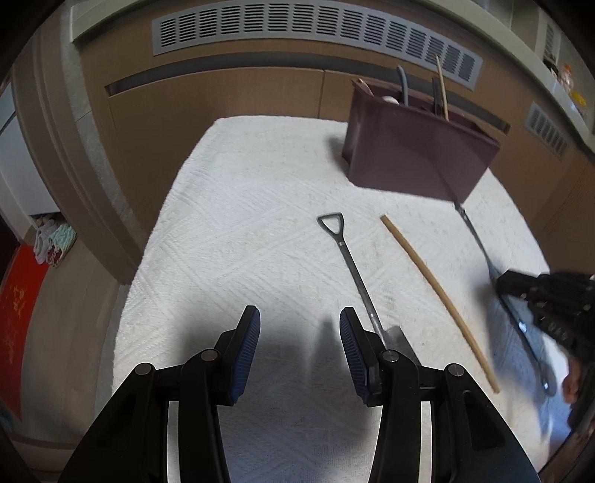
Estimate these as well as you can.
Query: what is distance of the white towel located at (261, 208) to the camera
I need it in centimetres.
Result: Estimated at 20.7cm.
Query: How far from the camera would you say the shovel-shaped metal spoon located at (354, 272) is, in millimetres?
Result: Maybe 175mm.
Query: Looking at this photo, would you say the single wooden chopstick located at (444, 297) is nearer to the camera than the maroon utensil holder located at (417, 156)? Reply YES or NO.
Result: YES.
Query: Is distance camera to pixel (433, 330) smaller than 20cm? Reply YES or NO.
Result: YES.
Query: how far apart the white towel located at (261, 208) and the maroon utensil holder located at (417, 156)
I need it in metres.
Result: Just about 0.169m.
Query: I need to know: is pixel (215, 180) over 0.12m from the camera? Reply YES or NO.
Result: YES.
